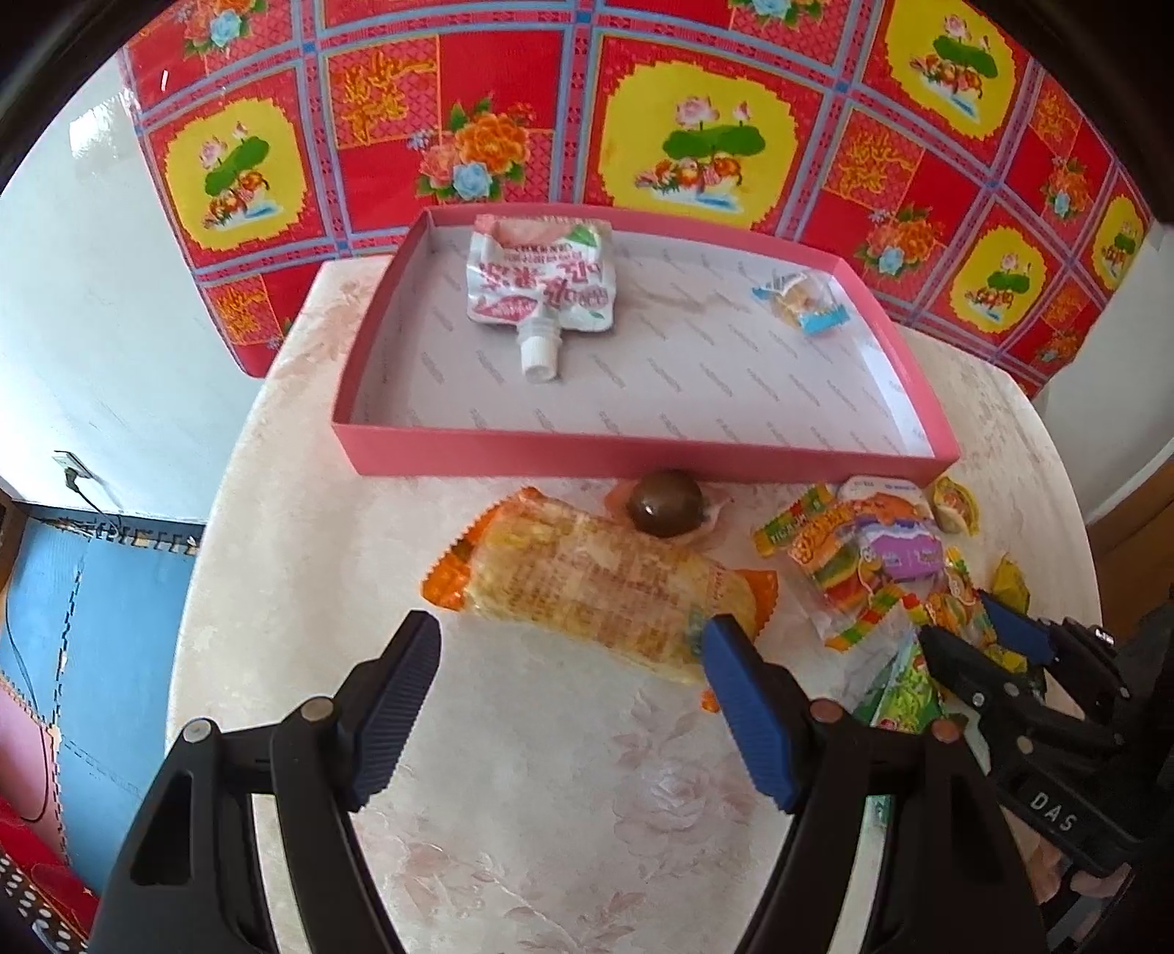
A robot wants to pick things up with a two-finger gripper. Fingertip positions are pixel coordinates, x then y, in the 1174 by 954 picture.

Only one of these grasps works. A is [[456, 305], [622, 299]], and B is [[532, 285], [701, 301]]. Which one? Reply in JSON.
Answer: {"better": "A", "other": "finger_hits_object"}

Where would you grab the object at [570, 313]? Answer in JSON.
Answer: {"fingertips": [[448, 310], [632, 314]]}

